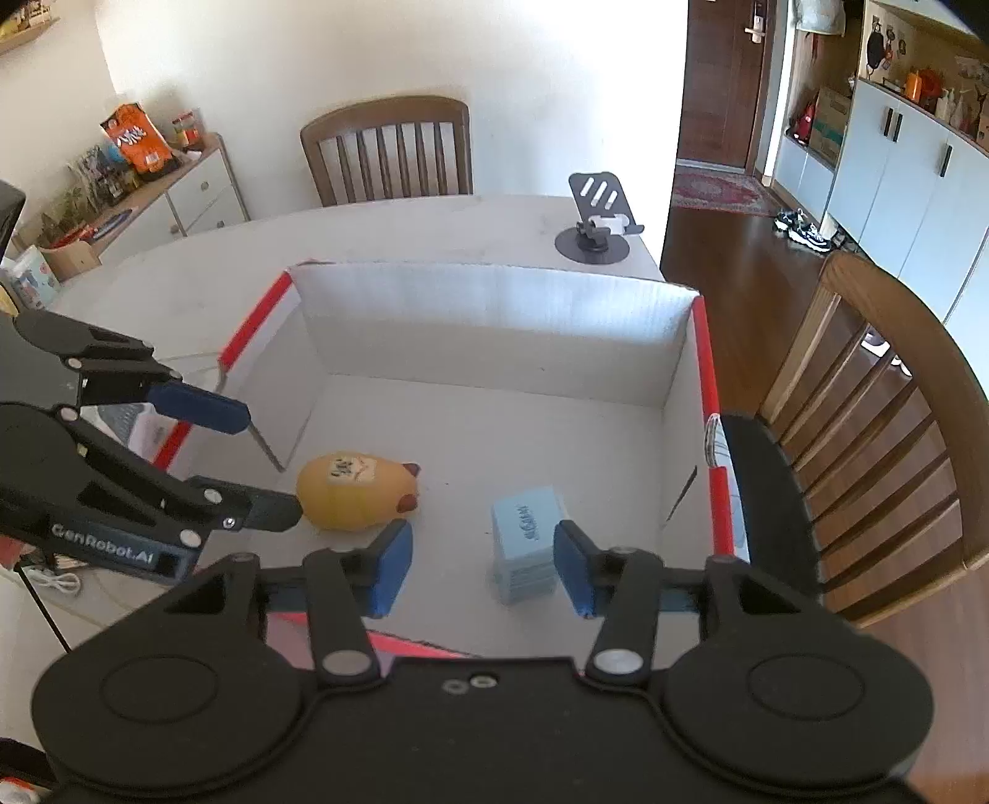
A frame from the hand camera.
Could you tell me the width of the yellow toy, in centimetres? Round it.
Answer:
approximately 5 cm
